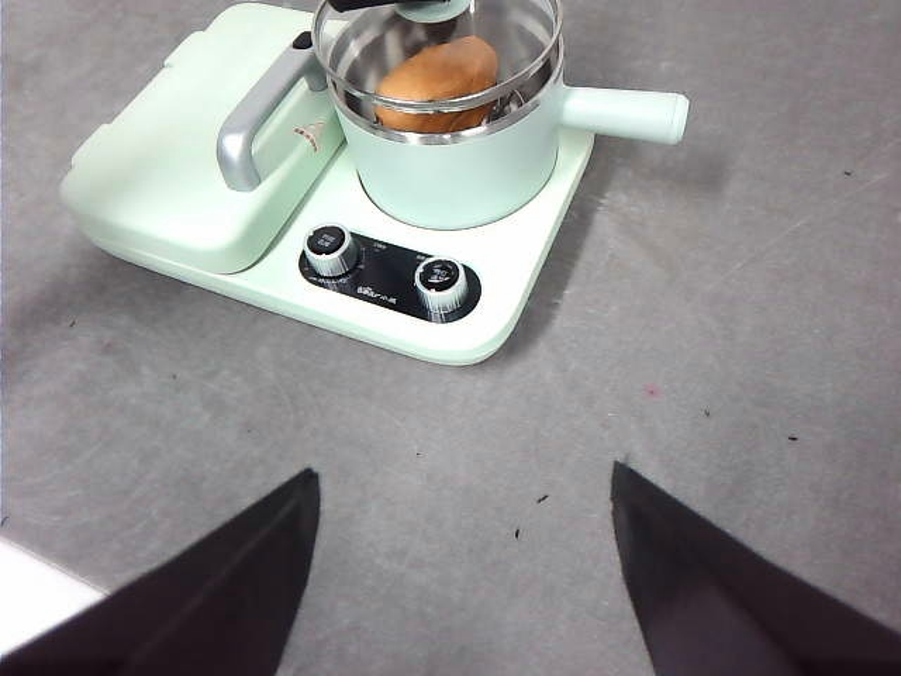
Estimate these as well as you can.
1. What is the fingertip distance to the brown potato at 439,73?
353 mm, roughly.
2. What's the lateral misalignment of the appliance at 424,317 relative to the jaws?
Probably 25 mm left.
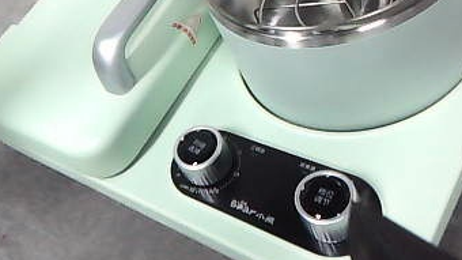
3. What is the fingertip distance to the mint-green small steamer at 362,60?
223 mm, roughly.
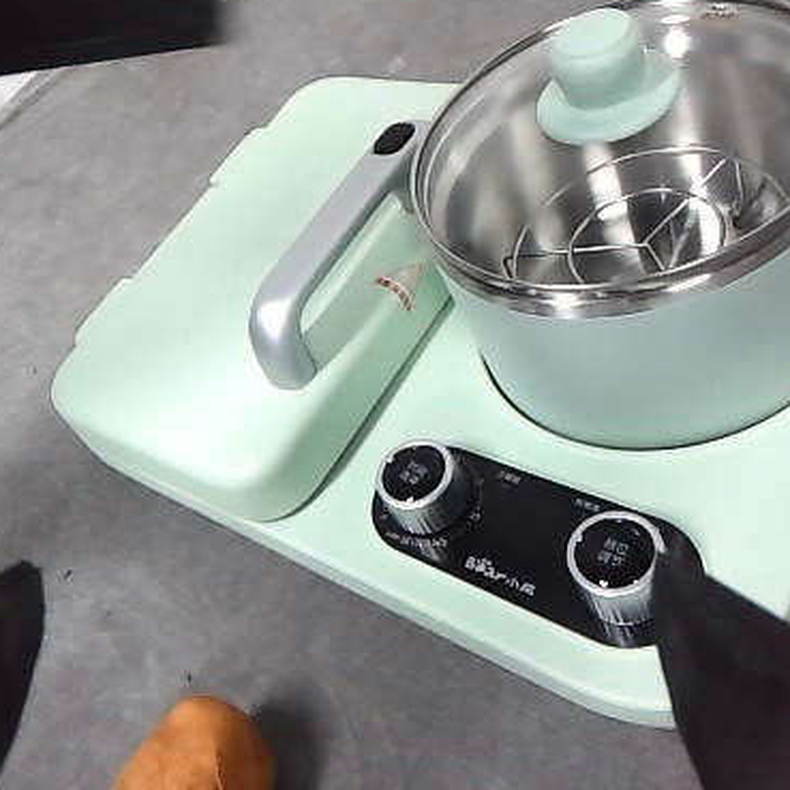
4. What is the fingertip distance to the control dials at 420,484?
251 mm, roughly.
